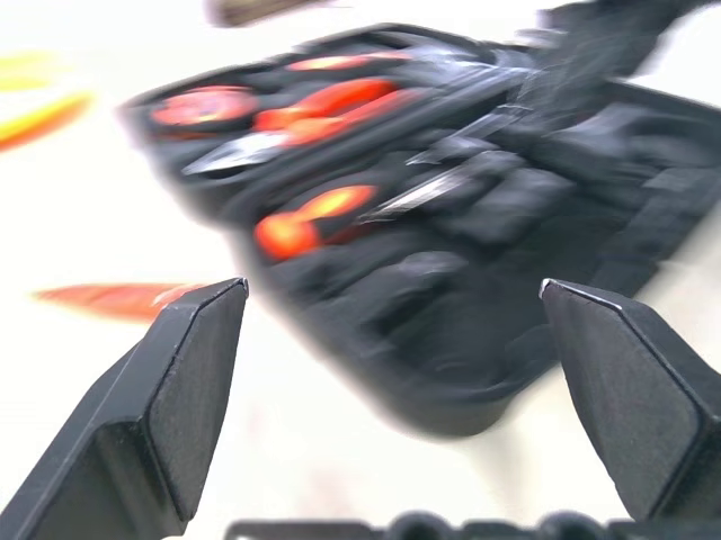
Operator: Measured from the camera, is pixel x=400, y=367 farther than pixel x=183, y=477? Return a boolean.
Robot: True
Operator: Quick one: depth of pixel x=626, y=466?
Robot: 7.2 centimetres
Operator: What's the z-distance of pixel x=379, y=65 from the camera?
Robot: 31.2 centimetres
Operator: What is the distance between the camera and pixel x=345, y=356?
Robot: 15.0 centimetres
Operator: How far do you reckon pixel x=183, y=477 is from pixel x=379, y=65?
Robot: 30.5 centimetres
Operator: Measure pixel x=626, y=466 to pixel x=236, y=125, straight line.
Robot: 24.7 centimetres
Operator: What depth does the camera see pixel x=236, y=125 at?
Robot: 25.7 centimetres
